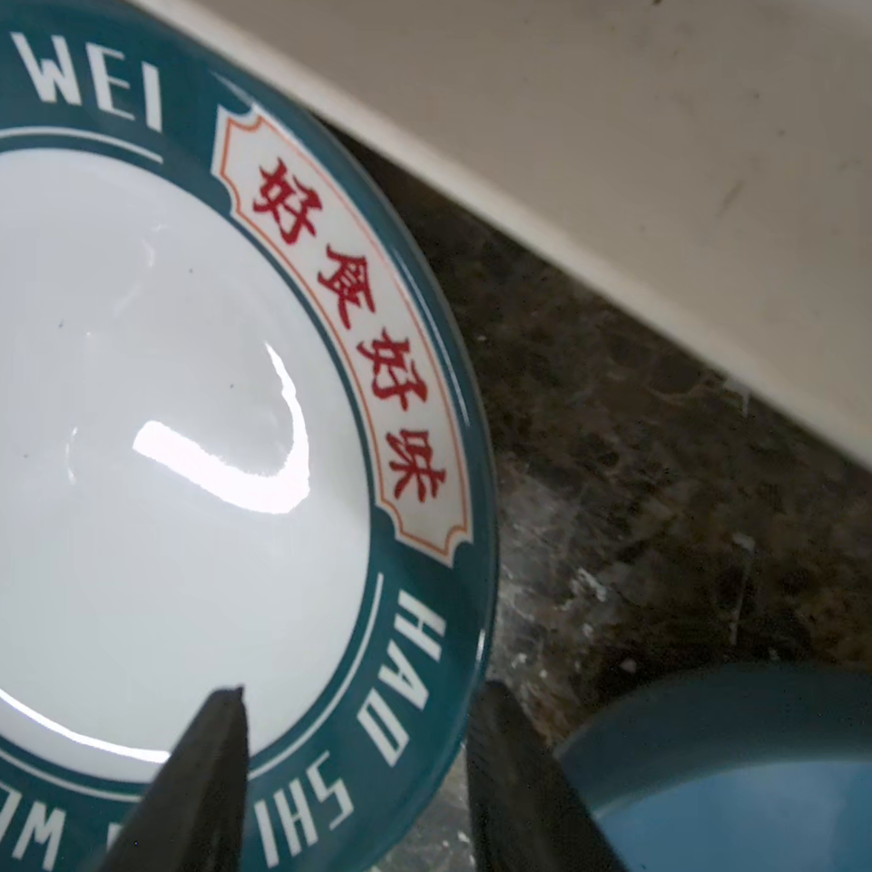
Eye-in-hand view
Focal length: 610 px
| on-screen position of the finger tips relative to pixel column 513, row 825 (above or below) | above |
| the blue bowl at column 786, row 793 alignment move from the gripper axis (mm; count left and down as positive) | [-89, +42] |
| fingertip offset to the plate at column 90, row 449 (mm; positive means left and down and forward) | [+64, -5, +64] |
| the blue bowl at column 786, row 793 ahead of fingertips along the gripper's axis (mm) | 13 |
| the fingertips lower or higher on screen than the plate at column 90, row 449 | lower |
